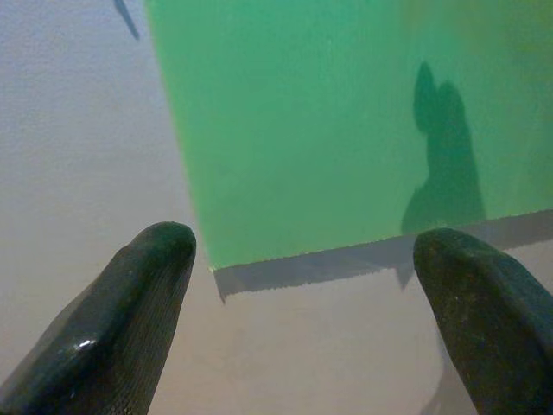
### Taking depth into account, what's the distance between the spot at column 125, row 196 and the spot at column 221, row 359?
24.8 cm

### Which is farther out, the spot at column 88, row 245 or the spot at column 416, row 226?
The spot at column 416, row 226

### Estimate the distance between the camera and the spot at column 125, row 196.
27.8 cm

### Is distance camera to the spot at column 30, row 263 smaller than 50 cm? Write 1 for yes and 0 for no.
1

### Not the pixel distance, the real one: how far is the spot at column 346, row 156 from the spot at column 30, row 263?
27.7 cm

### am i right that the spot at column 221, row 359 is further from camera than the spot at column 193, row 130
Write 1 for yes and 0 for no.
1

